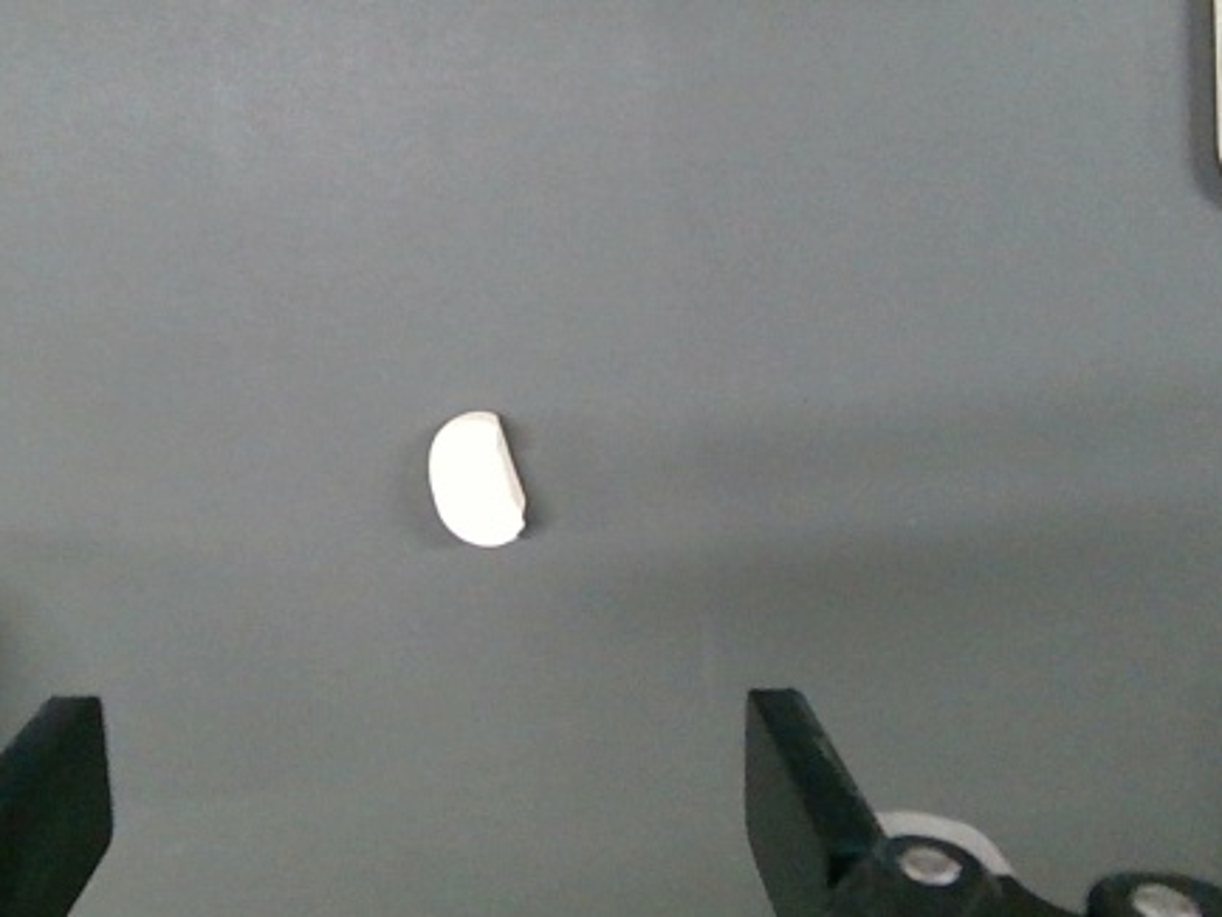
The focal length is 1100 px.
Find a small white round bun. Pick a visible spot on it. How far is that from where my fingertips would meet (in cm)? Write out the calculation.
Where the fingertips would meet: pixel (431, 764), depth: about 16.4 cm
Small white round bun: pixel (481, 500), depth: about 53.1 cm
Ahead = object depth - fingertip depth = 53.1 - 16.4 = 36.7 cm
Right of the fingertips: about 0.1 cm
Down from the fingertips: about 1.0 cm
Distance = sqrt(ahead^2 + right^2 + down^2) = sqrt(36.7^2 + 0.1^2 + 1.0^2) = 36.7 cm
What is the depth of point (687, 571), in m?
0.57
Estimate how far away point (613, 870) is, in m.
0.60
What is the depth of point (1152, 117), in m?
0.53
